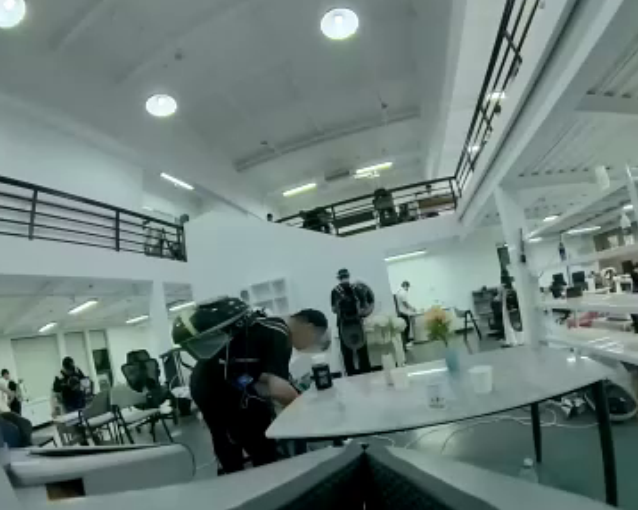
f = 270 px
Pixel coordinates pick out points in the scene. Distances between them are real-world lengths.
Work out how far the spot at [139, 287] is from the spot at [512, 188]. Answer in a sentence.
The actual distance between the spot at [139, 287] and the spot at [512, 188] is close to 6.3 metres.
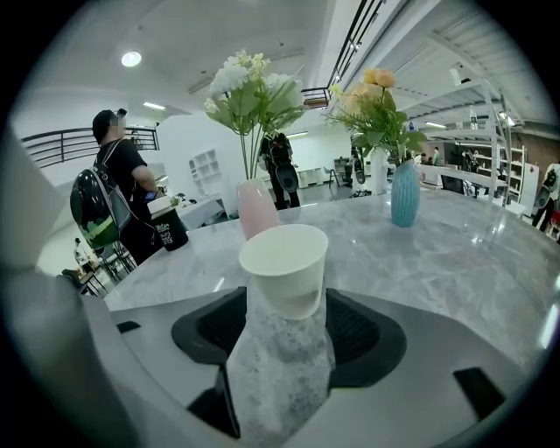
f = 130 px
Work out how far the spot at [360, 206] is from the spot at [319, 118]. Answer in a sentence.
The actual distance between the spot at [360, 206] and the spot at [319, 118] is close to 5.1 metres.
